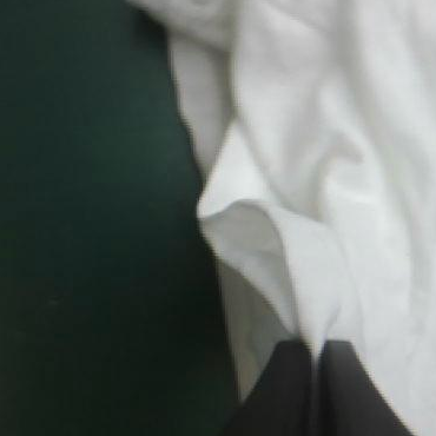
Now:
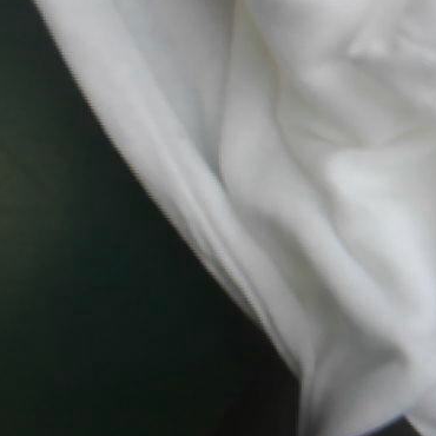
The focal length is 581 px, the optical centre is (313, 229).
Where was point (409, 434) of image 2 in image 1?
on the gripper
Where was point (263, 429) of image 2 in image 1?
on the gripper
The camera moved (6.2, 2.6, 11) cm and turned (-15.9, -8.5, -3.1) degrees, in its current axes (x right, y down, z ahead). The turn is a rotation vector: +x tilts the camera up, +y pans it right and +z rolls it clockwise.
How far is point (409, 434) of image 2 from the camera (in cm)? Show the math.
Same point in image 1: it moves with the camera, so can't triangulate
Depth by eye ≈ 8.2 cm
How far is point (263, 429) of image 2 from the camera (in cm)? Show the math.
Same point in image 1: it moves with the camera, so can't triangulate
Depth by eye ≈ 8.3 cm
